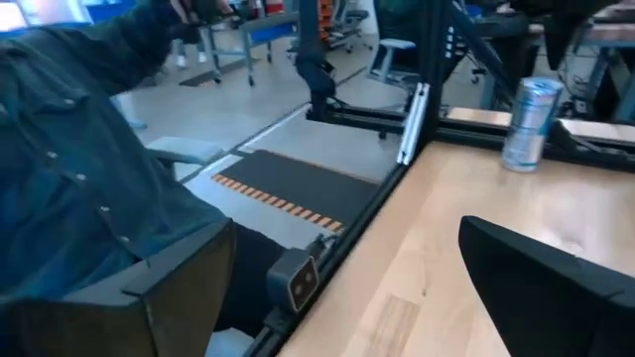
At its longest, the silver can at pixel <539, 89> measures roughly 13.9 cm.
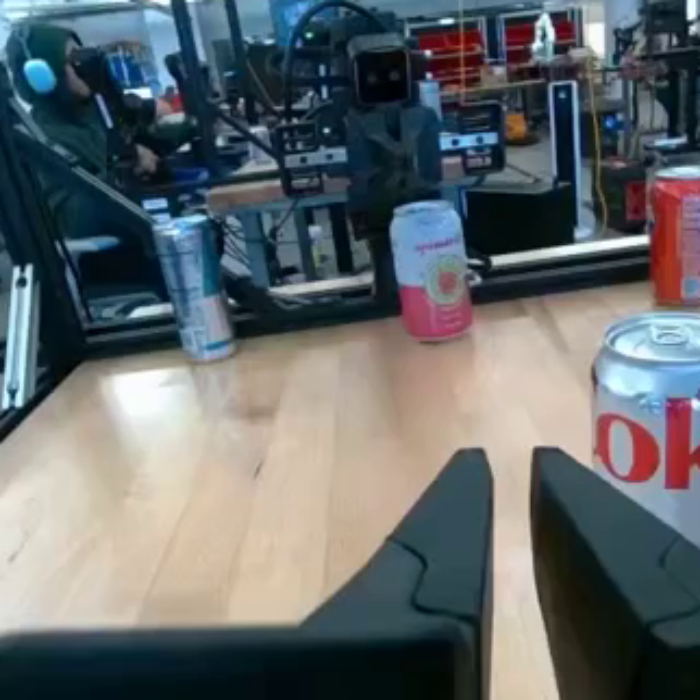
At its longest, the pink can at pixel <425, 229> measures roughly 12.3 cm.
